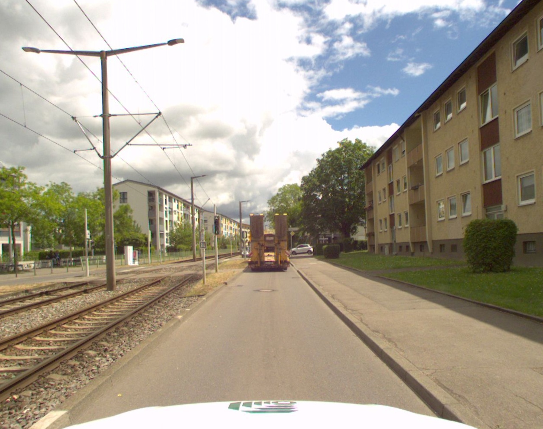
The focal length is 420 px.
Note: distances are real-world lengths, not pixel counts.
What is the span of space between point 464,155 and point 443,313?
1759 cm

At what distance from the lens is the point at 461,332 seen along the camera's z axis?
254 inches

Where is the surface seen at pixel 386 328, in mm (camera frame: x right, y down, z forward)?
(1932, 1905, 7017)

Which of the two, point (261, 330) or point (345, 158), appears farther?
point (345, 158)

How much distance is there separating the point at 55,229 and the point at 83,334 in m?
32.3

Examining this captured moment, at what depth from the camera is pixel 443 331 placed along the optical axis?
6.53 m

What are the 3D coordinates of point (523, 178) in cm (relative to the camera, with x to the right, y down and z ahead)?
(1028, -142, 1770)

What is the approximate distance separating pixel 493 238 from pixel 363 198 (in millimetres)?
35820

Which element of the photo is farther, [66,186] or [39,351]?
[66,186]

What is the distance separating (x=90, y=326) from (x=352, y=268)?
1618 centimetres

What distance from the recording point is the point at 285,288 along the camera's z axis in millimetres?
15139

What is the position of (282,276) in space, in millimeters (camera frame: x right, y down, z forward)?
(529, 3203, 21679)

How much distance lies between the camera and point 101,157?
17.0 metres

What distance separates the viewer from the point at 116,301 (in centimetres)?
1341

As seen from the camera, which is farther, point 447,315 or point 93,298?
point 93,298

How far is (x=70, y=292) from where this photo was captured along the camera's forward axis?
57.5 feet

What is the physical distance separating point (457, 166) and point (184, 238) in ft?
198

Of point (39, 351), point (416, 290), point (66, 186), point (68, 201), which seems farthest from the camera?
point (66, 186)

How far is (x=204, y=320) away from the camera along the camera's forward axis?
8621 millimetres

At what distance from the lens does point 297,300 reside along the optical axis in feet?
38.7

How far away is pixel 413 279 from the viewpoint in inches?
569

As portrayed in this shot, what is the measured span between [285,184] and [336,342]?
71.5 metres

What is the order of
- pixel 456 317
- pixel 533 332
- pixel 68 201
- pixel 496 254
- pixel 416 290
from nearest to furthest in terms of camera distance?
pixel 533 332 → pixel 456 317 → pixel 416 290 → pixel 496 254 → pixel 68 201
